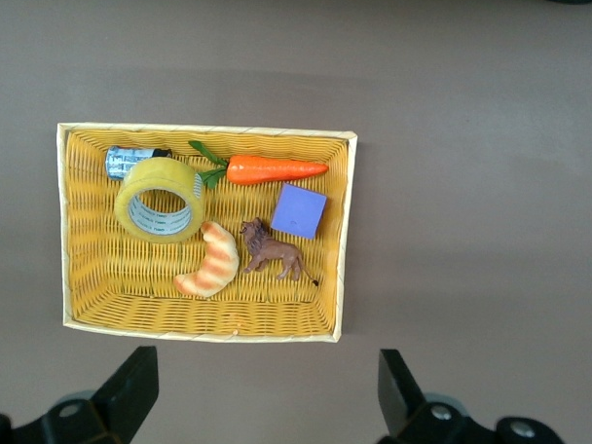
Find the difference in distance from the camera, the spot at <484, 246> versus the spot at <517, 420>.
Roughly 480 mm.

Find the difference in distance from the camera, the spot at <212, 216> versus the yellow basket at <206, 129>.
Roughly 77 mm.

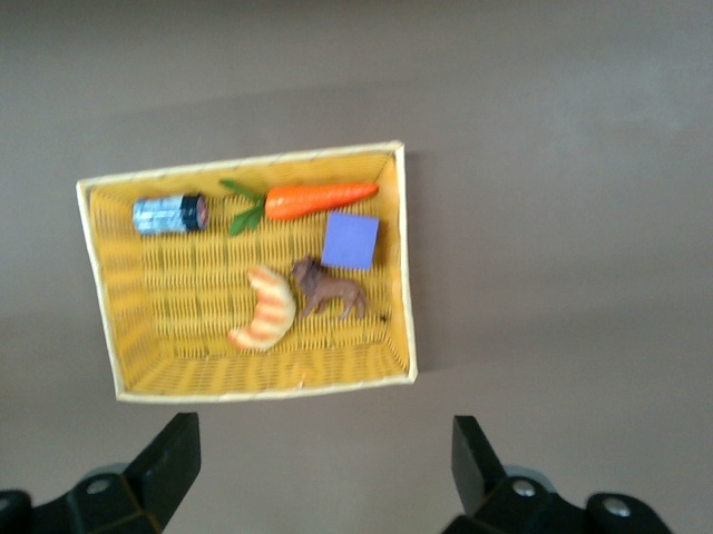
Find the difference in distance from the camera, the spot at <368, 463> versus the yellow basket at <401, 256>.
Roughly 113 mm.

